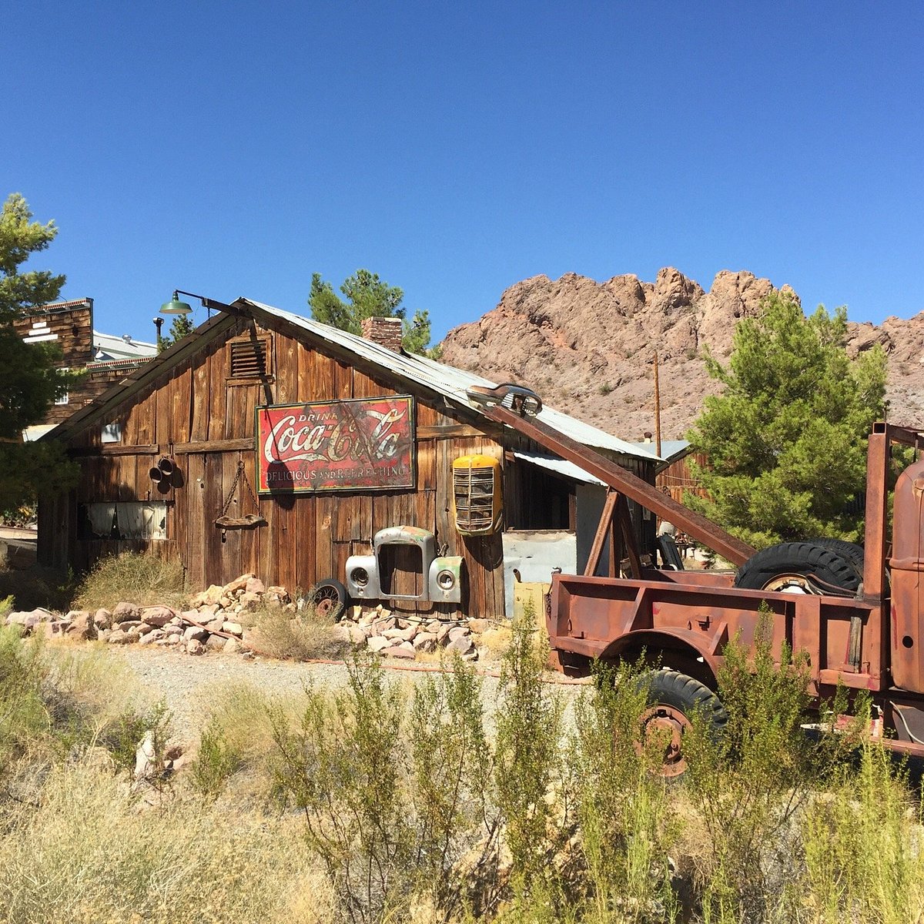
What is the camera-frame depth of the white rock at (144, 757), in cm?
572.7
